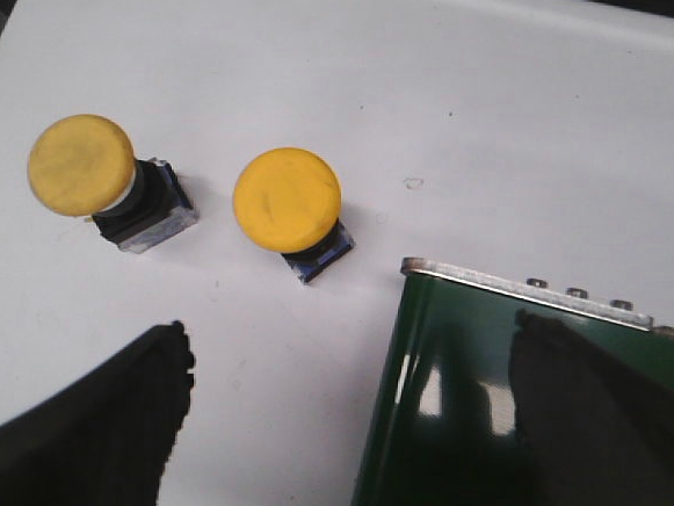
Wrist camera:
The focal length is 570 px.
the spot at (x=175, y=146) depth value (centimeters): 28.0
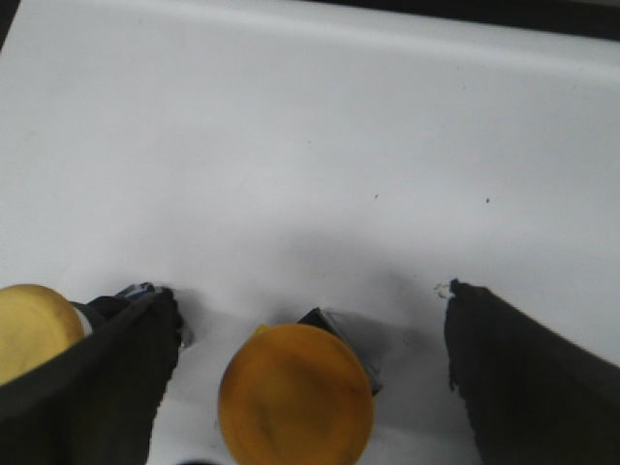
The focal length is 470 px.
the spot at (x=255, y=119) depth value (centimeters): 21.0
